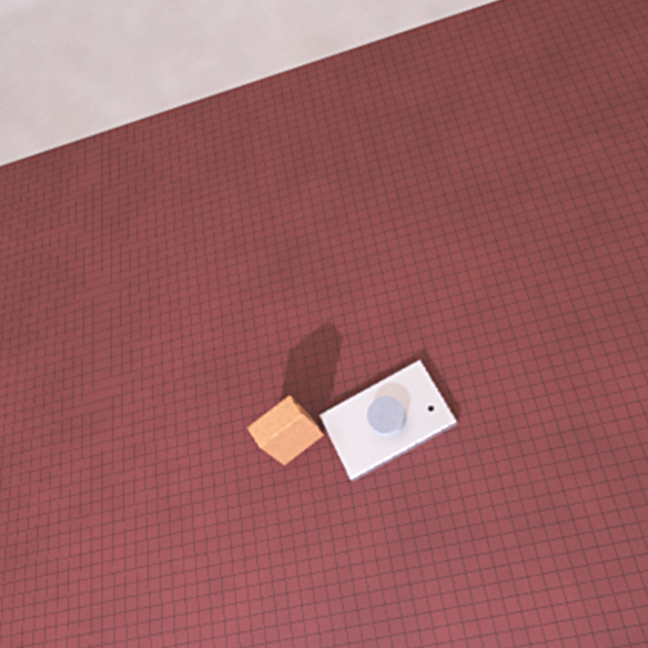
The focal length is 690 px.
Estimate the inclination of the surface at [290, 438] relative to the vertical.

0 degrees

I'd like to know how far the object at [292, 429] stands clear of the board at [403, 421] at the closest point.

0.4 centimeters

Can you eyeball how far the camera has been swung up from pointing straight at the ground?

29 degrees

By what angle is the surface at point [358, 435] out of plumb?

90 degrees

